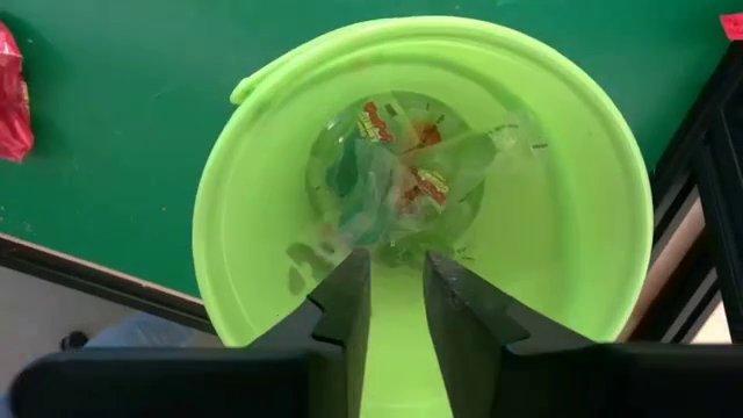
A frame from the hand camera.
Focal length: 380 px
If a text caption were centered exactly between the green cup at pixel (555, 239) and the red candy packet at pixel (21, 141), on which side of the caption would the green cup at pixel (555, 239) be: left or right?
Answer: right
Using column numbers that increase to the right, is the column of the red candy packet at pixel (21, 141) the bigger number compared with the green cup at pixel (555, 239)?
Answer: no
